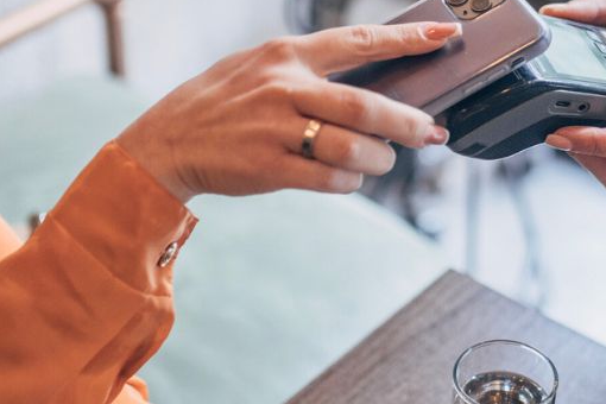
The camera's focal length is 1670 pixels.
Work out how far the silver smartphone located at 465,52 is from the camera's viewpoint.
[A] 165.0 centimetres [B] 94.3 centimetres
B
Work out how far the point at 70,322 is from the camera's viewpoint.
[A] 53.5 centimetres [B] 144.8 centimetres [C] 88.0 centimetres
C
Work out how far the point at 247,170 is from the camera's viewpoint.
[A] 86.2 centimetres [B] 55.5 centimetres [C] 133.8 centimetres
A
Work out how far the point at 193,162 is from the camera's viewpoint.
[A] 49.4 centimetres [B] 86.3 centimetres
B
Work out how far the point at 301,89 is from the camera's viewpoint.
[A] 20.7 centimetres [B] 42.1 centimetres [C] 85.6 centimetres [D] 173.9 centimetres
C
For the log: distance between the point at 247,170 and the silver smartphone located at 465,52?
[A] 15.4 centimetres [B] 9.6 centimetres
A
